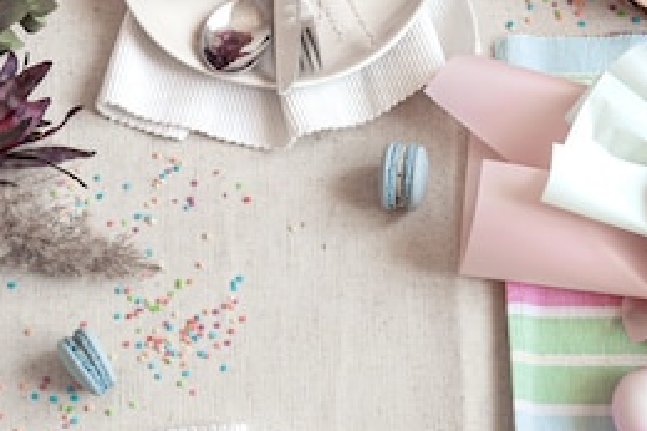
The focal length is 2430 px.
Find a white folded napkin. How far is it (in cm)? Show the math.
Location: (269, 113)
Edges: (95, 108), (474, 48)
Apparent size = sqrt((474 - 95)**2 + (108 - 48)**2) = 384 px
Physical size ~ 22.8 cm
Distance = focal length * physical size / apparent size = 2430 * 22.8 / 384 = 144.3 cm
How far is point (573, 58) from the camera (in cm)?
145.6
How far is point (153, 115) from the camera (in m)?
1.439
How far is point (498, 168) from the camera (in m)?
1.407
